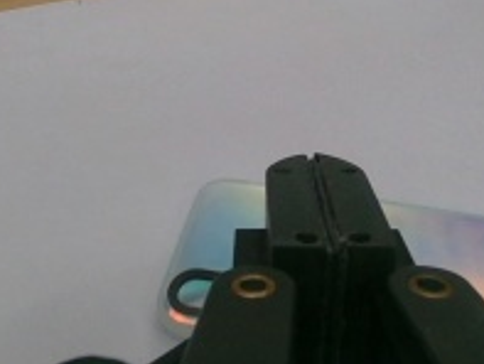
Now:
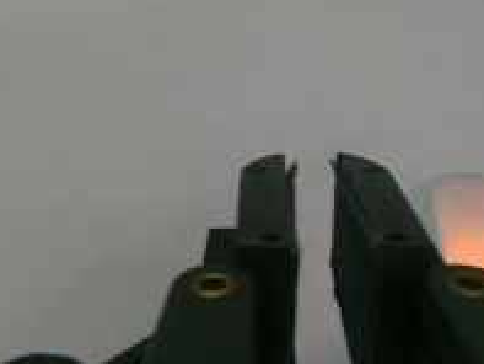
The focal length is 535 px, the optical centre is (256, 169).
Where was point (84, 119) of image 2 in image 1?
[230, 143]
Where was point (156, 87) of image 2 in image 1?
[281, 122]
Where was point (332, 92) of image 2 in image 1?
[422, 134]
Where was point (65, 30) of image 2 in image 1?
[200, 73]
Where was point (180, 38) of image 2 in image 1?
[294, 84]
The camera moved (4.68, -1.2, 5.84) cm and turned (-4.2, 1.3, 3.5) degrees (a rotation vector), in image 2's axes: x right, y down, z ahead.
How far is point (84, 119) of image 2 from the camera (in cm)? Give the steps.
In image 1: (230, 143)
Lens distortion: small
With the camera's turn undone = (230, 143) rotated by (4.2, -1.3, -3.5) degrees = (215, 105)
Disparity in x = 215 - 84 = 131 px
Pixels from centre = 215 - 256 = -41 px
Depth = (focal length * move right - pixels from centre * move ahead) / disparity = (535 * 4.68 - (-41) * 5.84) / 131 = (2503.8 - (-239.44)) / 131 = 2743.24 / 131 = 20.9 cm
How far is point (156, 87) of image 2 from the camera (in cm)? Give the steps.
In image 1: (281, 122)
Lens distortion: small
With the camera's turn undone = (281, 122) rotated by (4.2, -1.3, -3.5) degrees = (265, 81)
Disparity in x = 265 - 156 = 109 px
Pixels from centre = 265 - 256 = 9 px
Depth = (focal length * move right - pixels from centre * move ahead) / disparity = (535 * 4.68 - 9 * 5.84) / 109 = (2503.8 - 52.56) / 109 = 2451.24 / 109 = 22.5 cm
